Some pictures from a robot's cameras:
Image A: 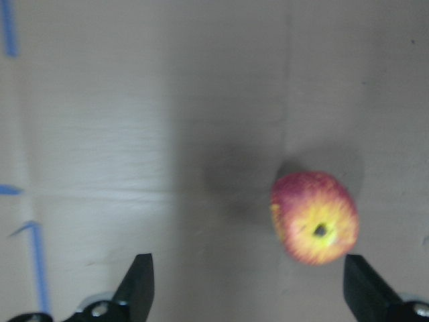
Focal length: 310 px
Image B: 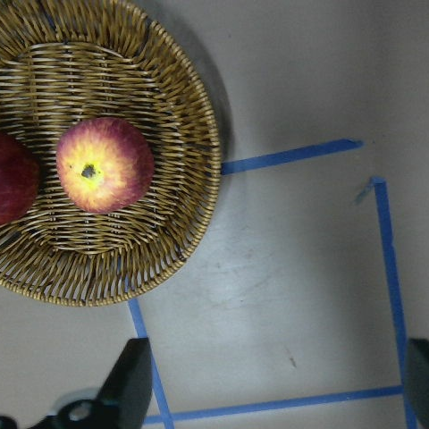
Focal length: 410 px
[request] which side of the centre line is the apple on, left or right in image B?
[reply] Left
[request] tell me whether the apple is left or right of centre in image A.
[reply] Right
